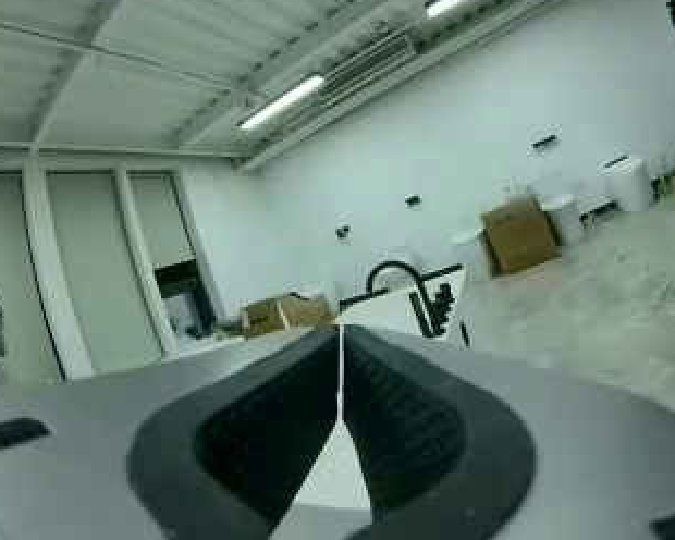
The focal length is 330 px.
[request] I'd like the distance from the camera to the surface at (501,223).
A) 3.2 feet B) 9.9 feet C) 5.6 feet
[reply] B)
[request] Which one's further back, the surface at (591,212) or the surface at (199,277)?
A) the surface at (199,277) B) the surface at (591,212)
[reply] A)
[request] is the surface at (358,292) nearer to camera compared to the surface at (179,118)
A) Yes B) No
[reply] B)
[request] Straight-line distance, the surface at (199,277) to the surface at (591,212)?
A) 9.3 feet B) 15.9 feet C) 27.3 feet D) 5.4 feet
[reply] B)
[request] what depth is the surface at (88,173) at
A) 5.0 feet B) 9.9 feet C) 19.7 feet D) 2.5 feet
[reply] B)
[request] How far does the surface at (247,79) lie from the point of view of this shot?
A) 4.5 feet B) 9.7 feet
[reply] B)
[request] Now find how far the surface at (501,223) is from the surface at (88,173).
A) 24.4 feet B) 14.4 feet
[reply] B)
[request] The surface at (247,79) from the surface at (179,118), distance?
A) 3.3 feet B) 1.9 feet C) 5.9 feet
[reply] A)
